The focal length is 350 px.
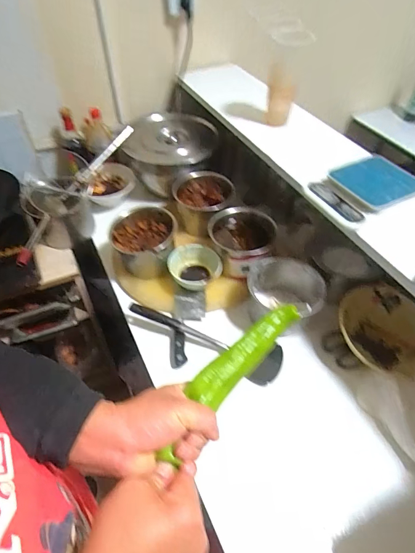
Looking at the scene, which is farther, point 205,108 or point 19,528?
point 205,108

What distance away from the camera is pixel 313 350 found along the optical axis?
734mm

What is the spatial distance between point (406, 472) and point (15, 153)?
45.54 inches

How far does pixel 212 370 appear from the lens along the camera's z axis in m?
0.38

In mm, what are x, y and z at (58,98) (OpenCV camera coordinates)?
(-397, -468, 934)

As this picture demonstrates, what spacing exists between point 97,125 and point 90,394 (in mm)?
903

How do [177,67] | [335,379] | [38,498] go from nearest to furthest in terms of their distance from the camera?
1. [38,498]
2. [335,379]
3. [177,67]

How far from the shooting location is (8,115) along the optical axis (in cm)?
88.4

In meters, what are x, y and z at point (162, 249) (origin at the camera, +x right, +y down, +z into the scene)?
(-0.100, -0.059, 0.773)

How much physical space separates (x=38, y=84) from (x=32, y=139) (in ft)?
0.43

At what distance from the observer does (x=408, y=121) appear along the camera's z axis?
1.38 metres

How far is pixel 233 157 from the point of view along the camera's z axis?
3.509ft

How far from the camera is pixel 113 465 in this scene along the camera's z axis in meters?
0.30

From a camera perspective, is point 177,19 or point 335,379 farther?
point 177,19

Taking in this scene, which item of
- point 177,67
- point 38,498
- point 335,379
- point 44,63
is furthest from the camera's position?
point 177,67

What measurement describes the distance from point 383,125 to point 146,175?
0.97 meters

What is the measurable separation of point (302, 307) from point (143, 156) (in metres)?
0.58

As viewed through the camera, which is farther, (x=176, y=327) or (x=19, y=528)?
(x=176, y=327)

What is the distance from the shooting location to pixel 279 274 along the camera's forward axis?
0.76 metres

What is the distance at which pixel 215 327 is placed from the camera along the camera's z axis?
0.78m

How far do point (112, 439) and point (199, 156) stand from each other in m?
0.80

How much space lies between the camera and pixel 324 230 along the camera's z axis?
84.7 cm

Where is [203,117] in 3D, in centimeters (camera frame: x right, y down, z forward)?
(-1.4, -44.1, 100.5)
